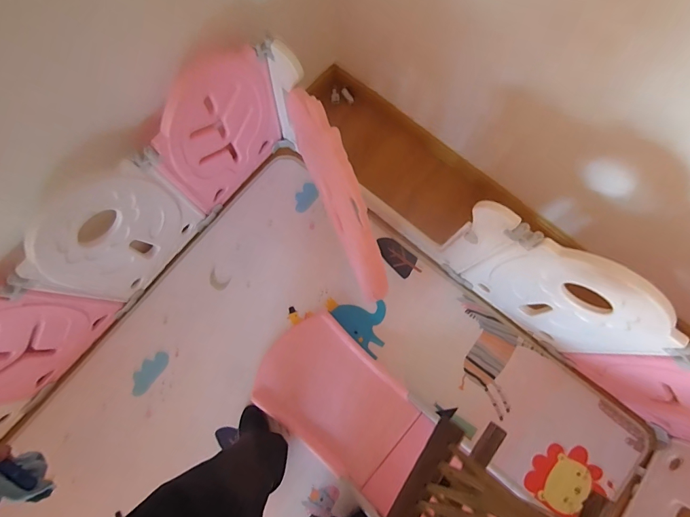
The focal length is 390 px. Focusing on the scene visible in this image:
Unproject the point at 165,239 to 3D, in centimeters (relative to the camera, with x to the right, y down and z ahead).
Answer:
(-56.1, -6.0, 118.4)

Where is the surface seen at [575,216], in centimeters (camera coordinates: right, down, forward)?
(71.1, -13.1, 122.5)

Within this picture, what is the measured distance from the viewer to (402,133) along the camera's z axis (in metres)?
1.381

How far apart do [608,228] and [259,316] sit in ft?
3.648

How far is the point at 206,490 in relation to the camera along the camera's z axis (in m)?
0.657

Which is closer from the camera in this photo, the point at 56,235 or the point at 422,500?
the point at 422,500

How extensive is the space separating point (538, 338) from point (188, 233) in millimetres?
1200

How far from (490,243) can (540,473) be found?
2.481 ft

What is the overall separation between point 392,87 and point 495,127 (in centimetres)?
38.6

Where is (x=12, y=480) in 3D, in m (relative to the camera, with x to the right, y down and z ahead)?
(-0.445, 0.297, 0.502)

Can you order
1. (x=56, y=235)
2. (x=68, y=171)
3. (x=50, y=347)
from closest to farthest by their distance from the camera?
1. (x=68, y=171)
2. (x=56, y=235)
3. (x=50, y=347)

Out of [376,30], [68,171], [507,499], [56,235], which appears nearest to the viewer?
[507,499]

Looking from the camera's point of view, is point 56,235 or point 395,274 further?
point 395,274

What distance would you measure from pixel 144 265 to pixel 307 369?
0.608 metres

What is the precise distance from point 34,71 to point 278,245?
0.900 m

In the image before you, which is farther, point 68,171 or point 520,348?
point 520,348

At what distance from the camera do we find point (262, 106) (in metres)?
1.128

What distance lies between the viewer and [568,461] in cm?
120.2

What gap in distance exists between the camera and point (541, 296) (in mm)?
1035

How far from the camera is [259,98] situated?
3.566 ft

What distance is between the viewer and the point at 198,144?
1.001 metres

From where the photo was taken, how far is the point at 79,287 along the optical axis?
977 millimetres

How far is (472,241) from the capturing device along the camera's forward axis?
1.024m
